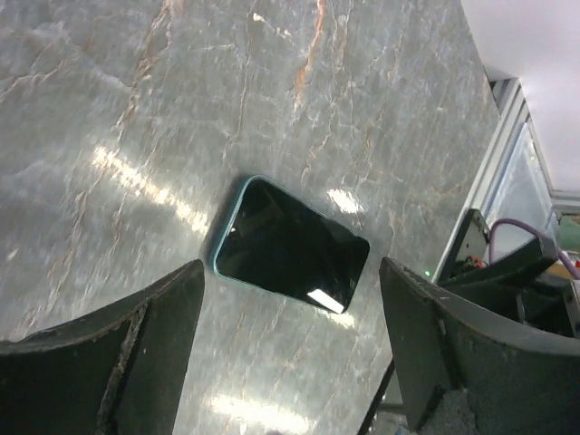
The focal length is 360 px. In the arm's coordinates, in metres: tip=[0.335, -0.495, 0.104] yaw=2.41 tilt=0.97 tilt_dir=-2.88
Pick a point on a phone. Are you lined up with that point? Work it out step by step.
Phone: at (278, 246)
Spot straight below the gripper: (200, 235)
Error right in the image ≈ 0.055 m
Error up in the image ≈ -0.013 m
Image right, in the arm's axes = (cos(yaw), sin(yaw)) = (cos(2.41), sin(2.41)) = (-0.744, 0.668)
Image up, in the arm's axes = (-sin(yaw), cos(yaw)) = (-0.668, -0.744)
Move = error right × image right + error up × image up = 0.055 × (-0.744, 0.668) + (-0.013) × (-0.668, -0.744) = (-0.032, 0.046) m
New position = tip + move = (0.335, -0.495) + (-0.032, 0.046) = (0.303, -0.449) m
Length of the move = √((-0.032)² + 0.046²) = 0.056 m
Lined up (within 0.02 m)? 0.056 ≥ 0.02, so no
